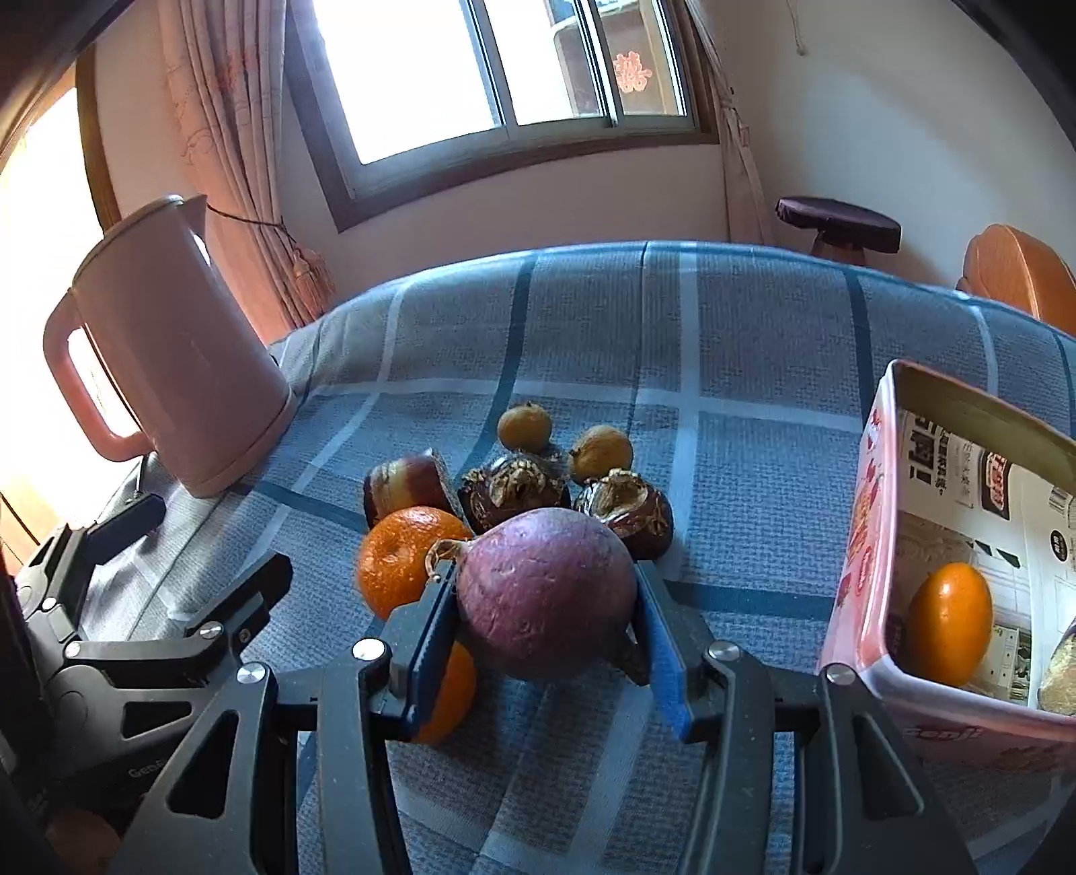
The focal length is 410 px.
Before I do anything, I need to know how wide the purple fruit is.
5 cm

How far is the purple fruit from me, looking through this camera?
9 cm

